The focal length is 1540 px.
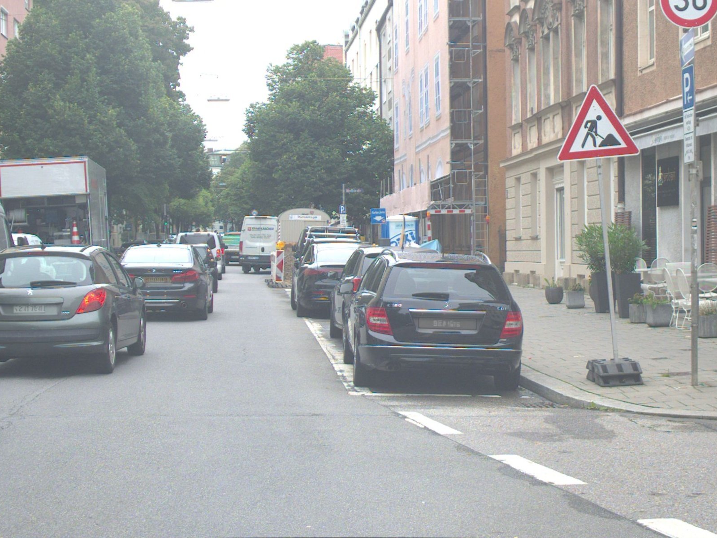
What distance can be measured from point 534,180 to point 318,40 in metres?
35.5

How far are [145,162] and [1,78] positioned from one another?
9.76m

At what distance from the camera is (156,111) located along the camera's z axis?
6140cm

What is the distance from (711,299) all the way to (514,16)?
2931 centimetres

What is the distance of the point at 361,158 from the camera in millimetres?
77230

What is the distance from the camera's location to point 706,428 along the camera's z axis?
12.6 metres

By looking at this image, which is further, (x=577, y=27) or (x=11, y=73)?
(x=11, y=73)

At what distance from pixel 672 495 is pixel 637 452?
6.72ft

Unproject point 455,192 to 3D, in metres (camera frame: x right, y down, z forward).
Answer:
(3.77, -2.97, 59.98)

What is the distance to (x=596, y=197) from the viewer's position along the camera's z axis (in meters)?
37.3

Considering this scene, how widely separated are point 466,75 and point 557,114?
10.2 meters

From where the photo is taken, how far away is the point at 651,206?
31638mm

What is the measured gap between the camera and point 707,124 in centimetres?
2650

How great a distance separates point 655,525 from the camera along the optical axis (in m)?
8.12

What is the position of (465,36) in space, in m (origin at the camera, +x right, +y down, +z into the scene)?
(3.85, -8.29, 55.30)

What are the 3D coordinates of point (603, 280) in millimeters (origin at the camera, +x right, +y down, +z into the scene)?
(5138, 246, 32220)

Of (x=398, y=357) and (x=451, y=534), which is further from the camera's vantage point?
(x=398, y=357)

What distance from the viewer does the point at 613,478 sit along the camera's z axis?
1003 centimetres

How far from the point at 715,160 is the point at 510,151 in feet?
75.3

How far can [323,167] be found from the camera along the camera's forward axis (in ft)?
247

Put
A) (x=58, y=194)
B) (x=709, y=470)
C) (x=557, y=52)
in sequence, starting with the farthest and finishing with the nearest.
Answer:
(x=58, y=194) → (x=557, y=52) → (x=709, y=470)

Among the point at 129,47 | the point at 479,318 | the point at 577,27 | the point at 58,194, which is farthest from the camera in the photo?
the point at 129,47

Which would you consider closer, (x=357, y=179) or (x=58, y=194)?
(x=58, y=194)
